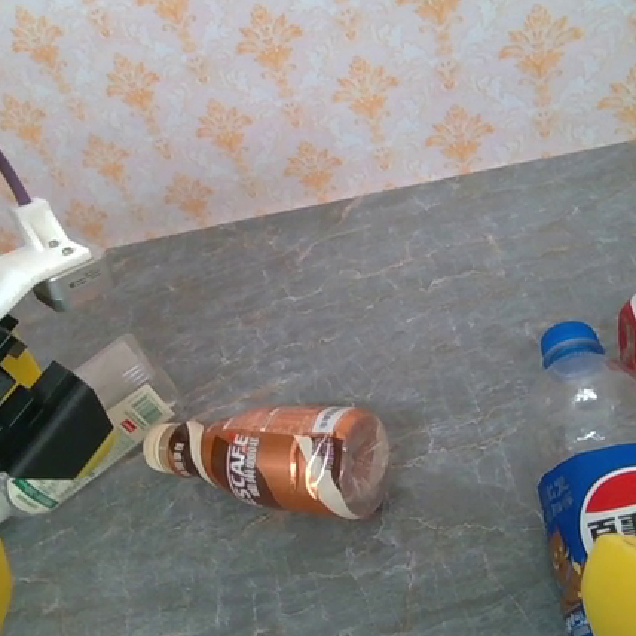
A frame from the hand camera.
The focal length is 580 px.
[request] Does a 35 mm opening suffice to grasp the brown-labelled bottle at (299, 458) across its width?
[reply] No.
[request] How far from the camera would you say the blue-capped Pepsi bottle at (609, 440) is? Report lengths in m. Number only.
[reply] 0.251
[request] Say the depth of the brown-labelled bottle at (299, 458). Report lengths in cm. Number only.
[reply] 29.9
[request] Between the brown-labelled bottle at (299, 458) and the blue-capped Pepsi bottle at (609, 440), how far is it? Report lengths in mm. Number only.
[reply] 144
